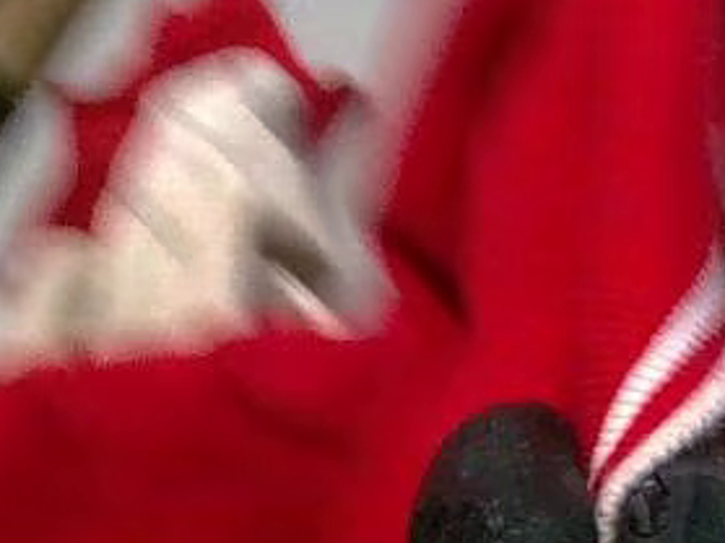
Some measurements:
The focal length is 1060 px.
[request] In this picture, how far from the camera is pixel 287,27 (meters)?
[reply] 0.544
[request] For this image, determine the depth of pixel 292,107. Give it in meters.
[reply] 0.439
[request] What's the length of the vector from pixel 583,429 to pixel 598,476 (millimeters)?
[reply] 5
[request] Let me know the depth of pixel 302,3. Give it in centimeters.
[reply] 54.6
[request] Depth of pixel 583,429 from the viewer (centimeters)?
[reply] 8.0
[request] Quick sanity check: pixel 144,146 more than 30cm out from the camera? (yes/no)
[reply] Yes
